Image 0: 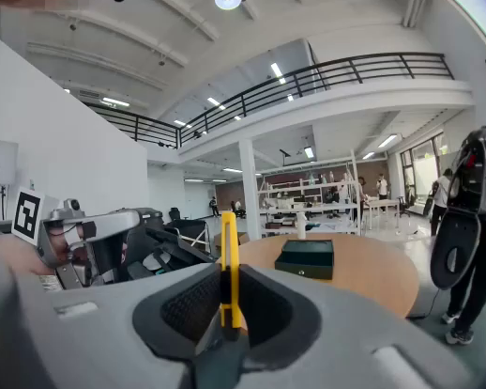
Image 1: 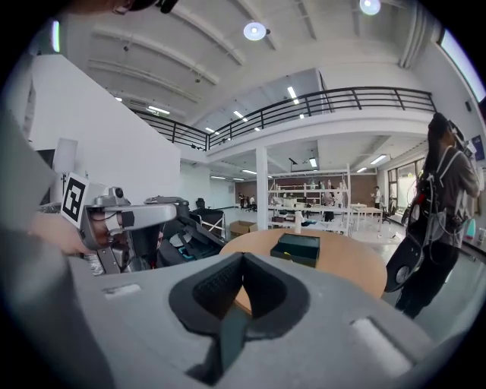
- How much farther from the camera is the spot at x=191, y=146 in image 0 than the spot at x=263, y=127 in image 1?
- 0.65 m
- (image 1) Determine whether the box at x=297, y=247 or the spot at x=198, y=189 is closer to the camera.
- the box at x=297, y=247
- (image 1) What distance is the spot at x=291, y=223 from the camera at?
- 2.72 m
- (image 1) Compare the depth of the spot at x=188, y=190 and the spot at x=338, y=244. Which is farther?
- the spot at x=188, y=190
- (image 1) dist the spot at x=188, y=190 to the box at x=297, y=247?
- 5.08 m
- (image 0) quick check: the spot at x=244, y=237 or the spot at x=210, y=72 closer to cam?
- the spot at x=244, y=237
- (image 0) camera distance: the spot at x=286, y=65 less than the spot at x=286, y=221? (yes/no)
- no
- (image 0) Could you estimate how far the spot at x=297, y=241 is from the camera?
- 0.76 m
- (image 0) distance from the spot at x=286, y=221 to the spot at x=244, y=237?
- 1.00 m
